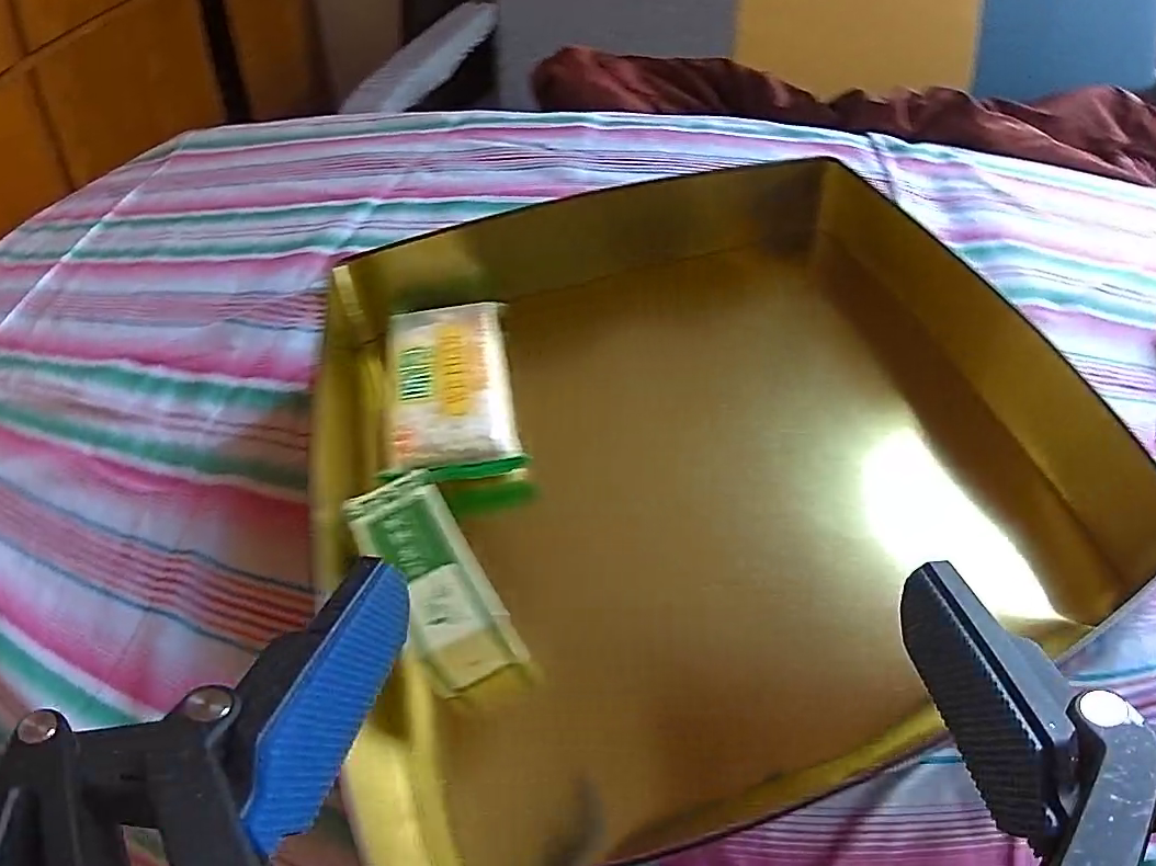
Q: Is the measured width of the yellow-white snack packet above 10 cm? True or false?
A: False
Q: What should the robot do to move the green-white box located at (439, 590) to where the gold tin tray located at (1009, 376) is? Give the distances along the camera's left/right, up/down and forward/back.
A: 22.3 cm right / 6.6 cm up / 7.7 cm forward
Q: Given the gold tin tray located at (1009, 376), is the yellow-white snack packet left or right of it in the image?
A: Left
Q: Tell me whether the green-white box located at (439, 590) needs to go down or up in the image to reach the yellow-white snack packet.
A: Up
